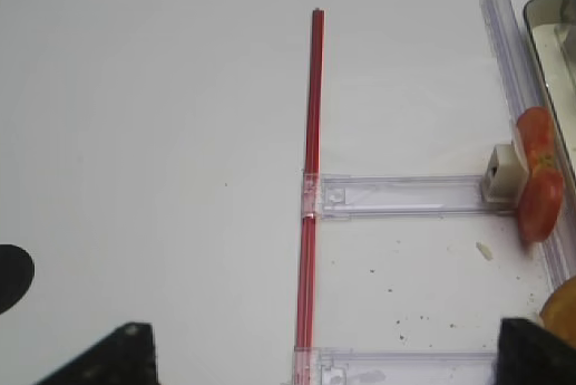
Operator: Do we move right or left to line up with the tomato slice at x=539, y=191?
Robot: right
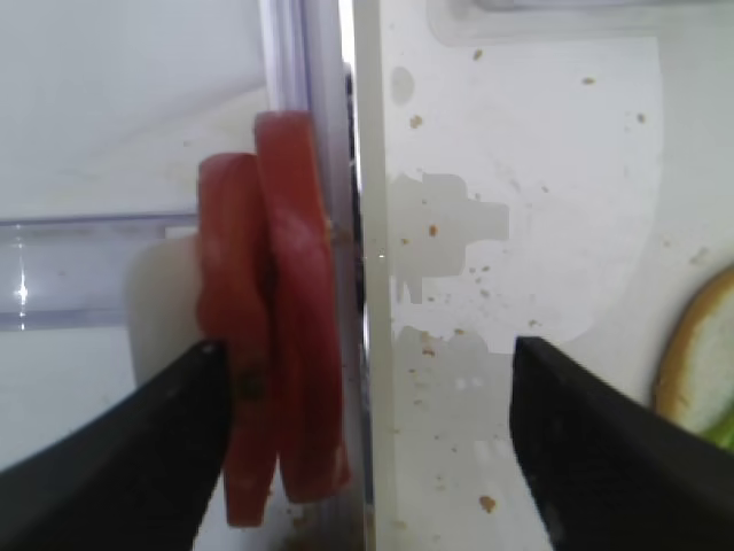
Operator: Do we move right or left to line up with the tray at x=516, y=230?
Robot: right
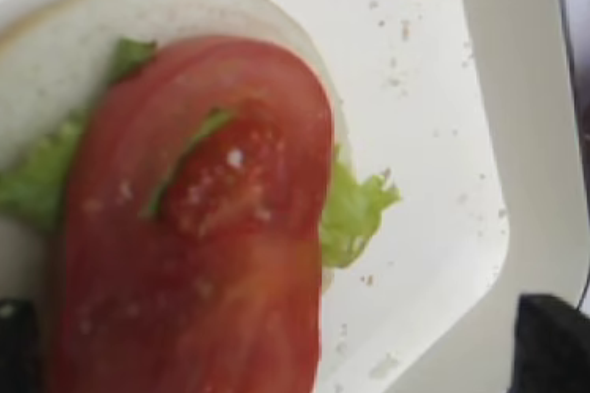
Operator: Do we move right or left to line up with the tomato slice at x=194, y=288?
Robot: left
